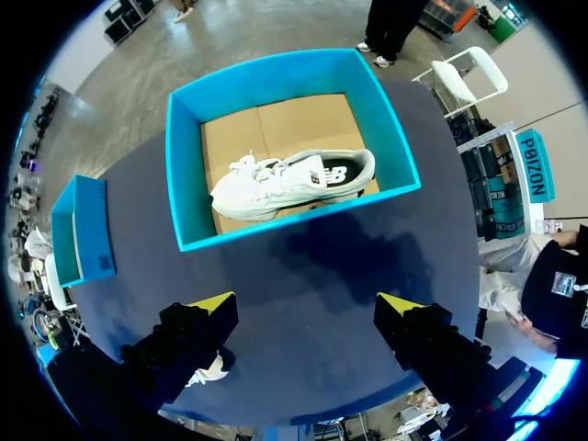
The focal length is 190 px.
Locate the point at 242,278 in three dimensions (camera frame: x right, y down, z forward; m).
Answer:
(-0.135, 0.110, 0.377)

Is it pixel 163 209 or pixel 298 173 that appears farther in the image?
pixel 163 209

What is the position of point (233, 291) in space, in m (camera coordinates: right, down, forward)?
(-0.156, 0.141, 0.376)

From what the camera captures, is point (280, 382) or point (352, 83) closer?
point (352, 83)

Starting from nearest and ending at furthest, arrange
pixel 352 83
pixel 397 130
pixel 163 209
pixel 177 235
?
pixel 177 235
pixel 397 130
pixel 352 83
pixel 163 209

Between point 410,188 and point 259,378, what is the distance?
1.778ft

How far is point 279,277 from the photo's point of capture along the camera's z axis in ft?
1.25

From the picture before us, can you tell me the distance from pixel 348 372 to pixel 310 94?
2.273 ft

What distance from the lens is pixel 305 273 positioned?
1.260 ft

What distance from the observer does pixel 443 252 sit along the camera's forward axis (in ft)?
1.32

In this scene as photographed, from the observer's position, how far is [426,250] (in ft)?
1.31

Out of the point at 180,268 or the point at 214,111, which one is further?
the point at 180,268

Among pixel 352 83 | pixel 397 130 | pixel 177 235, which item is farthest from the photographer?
pixel 352 83

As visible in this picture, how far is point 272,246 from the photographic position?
381 millimetres

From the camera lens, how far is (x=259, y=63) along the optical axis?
250 mm

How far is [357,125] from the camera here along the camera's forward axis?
1.262 feet

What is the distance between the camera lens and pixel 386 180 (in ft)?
1.14

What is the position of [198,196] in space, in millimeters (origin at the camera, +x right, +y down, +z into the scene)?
(-204, -56, 322)

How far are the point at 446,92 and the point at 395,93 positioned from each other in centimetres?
179.5

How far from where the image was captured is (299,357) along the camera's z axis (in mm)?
382

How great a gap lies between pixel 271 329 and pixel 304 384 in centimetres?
20.1

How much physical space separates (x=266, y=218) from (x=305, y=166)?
4.42 inches

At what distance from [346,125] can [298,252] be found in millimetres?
298
